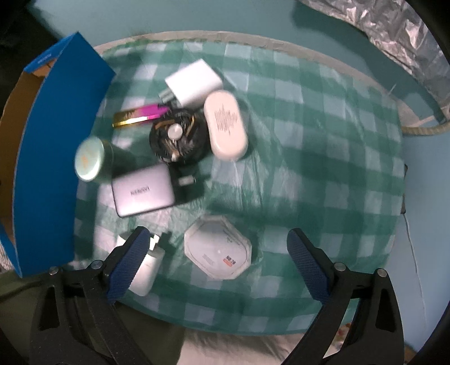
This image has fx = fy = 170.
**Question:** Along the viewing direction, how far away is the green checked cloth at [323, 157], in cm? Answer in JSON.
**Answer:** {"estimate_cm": 16.9}

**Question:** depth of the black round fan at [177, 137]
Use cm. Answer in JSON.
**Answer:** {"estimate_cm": 15.3}

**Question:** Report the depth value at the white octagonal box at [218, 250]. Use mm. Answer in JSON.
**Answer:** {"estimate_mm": 150}

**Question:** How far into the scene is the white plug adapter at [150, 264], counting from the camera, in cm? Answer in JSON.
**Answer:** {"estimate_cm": 14.5}

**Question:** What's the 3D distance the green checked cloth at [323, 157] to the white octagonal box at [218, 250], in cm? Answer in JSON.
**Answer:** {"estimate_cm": 15.1}

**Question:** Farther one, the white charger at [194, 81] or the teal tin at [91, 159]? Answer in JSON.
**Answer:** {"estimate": "white charger"}

